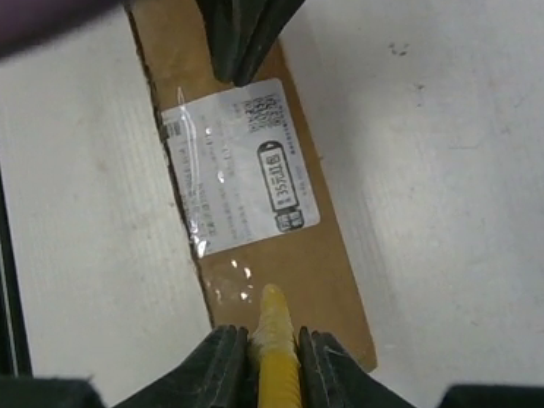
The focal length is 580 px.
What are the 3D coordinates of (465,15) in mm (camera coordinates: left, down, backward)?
(-121, -118, -352)

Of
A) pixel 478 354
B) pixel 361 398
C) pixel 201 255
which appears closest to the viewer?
pixel 361 398

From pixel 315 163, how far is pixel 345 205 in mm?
72

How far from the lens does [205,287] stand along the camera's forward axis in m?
0.28

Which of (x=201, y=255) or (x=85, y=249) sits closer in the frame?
(x=201, y=255)

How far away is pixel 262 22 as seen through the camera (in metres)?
0.21

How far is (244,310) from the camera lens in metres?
0.28

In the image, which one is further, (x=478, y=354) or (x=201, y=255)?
(x=478, y=354)

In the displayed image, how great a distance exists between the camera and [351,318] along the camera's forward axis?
0.28 metres

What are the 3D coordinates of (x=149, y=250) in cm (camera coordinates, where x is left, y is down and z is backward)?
(7.5, 2.8, -35.6)

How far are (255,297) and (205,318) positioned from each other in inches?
3.27

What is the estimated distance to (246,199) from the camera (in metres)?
0.28

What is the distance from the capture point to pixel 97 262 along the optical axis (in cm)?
35.9

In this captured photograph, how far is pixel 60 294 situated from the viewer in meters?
0.36

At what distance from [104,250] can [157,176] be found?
5.6 cm

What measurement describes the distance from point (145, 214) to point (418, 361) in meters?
0.18

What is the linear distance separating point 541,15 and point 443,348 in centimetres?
21.1

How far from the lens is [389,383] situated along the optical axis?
0.34m

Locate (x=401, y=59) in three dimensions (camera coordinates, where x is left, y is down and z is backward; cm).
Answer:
(-8.0, -9.0, -35.3)

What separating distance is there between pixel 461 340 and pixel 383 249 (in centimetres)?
6.7

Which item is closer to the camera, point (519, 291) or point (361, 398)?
point (361, 398)

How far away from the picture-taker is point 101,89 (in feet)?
1.21

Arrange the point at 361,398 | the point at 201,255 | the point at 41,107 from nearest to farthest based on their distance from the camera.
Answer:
the point at 361,398 < the point at 201,255 < the point at 41,107
